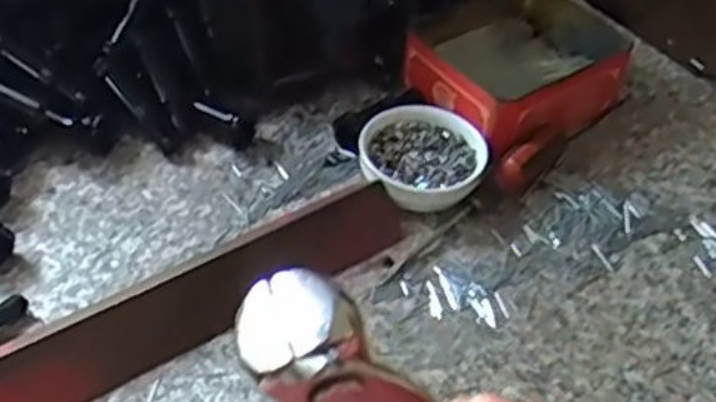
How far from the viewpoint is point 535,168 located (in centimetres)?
48.7

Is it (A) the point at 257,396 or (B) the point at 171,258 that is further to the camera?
(B) the point at 171,258

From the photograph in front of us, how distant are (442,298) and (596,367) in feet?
0.277

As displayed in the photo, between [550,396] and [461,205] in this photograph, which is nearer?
[550,396]

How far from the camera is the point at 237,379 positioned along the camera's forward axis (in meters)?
0.396

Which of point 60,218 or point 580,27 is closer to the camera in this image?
point 60,218

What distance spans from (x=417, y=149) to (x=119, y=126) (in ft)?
0.601

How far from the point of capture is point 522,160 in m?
0.485

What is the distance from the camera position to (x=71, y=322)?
38.9 cm

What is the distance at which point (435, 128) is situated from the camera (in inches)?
19.87

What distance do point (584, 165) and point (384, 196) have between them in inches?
5.70

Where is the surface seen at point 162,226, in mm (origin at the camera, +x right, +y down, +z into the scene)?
(-109, 14, 463)

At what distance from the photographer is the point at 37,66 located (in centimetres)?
49.1

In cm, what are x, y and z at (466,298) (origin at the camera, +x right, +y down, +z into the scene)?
(5.7, 5.2, 43.9)

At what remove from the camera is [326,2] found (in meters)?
0.559

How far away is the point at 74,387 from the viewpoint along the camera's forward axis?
0.383 metres

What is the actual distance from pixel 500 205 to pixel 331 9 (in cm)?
18.1

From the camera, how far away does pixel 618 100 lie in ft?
1.890

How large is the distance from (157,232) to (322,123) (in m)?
0.133

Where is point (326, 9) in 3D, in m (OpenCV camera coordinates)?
(-0.021, -0.129, 0.561)

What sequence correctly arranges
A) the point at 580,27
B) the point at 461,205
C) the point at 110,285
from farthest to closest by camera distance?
the point at 580,27, the point at 461,205, the point at 110,285

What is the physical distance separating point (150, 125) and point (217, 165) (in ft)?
0.154

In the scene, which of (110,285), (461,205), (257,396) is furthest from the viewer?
(461,205)
